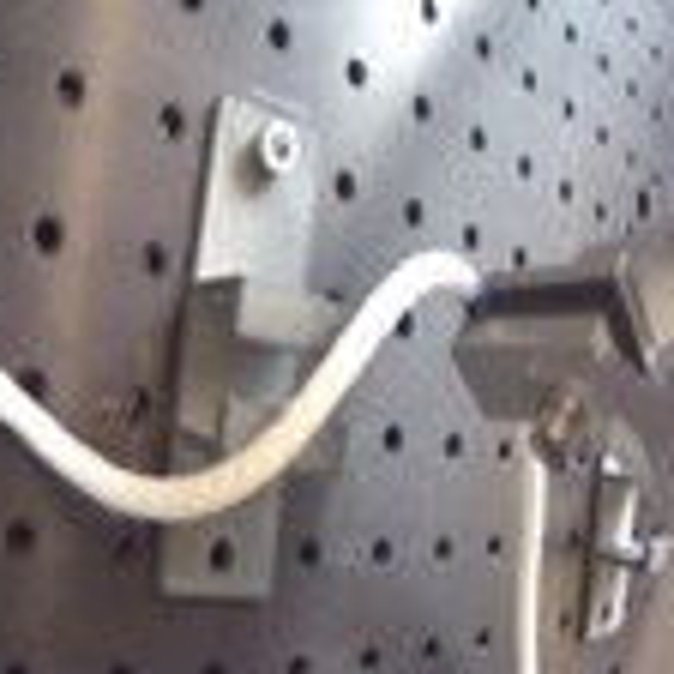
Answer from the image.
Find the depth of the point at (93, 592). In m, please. 0.128 m.
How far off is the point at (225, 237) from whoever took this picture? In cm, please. 14.3 cm.
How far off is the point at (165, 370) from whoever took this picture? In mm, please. 138 mm.
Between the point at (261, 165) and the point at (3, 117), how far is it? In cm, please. 5.9 cm.
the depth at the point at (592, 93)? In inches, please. 9.1 in.
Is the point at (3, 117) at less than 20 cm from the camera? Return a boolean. True
